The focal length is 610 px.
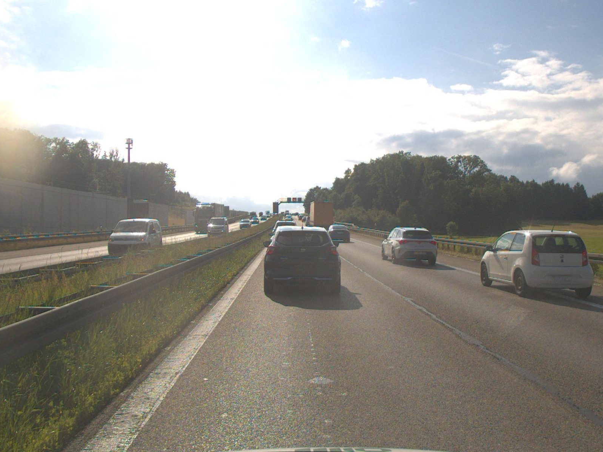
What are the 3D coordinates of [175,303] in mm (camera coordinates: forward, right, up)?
(9679, -1995, -1164)

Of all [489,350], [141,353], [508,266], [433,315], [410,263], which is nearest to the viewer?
[141,353]

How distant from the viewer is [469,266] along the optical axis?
2344 centimetres

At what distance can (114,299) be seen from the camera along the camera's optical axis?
7467mm

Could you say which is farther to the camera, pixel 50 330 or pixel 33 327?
pixel 50 330

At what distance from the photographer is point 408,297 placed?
42.6 ft

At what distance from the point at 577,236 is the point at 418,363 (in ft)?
27.8

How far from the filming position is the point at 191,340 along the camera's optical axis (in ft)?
26.6

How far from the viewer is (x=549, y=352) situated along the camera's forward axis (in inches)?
295

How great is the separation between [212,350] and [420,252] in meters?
17.2

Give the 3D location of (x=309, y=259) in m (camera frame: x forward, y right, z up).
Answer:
(13.12, 0.19, -0.68)

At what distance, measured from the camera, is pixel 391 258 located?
90.2 ft

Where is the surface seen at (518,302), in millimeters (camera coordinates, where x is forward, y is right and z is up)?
(12532, 4492, -1515)

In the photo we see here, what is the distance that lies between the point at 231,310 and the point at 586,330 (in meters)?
5.80

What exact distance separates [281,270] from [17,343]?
8582 millimetres

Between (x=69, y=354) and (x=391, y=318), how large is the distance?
5.99 metres

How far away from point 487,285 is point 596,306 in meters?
3.99

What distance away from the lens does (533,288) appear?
44.3 ft

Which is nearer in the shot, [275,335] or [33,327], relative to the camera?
[33,327]

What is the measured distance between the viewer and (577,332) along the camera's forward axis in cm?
898

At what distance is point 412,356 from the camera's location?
7302 mm

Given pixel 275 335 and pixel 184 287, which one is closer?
pixel 275 335

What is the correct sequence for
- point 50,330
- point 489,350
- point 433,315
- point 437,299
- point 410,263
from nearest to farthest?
1. point 50,330
2. point 489,350
3. point 433,315
4. point 437,299
5. point 410,263
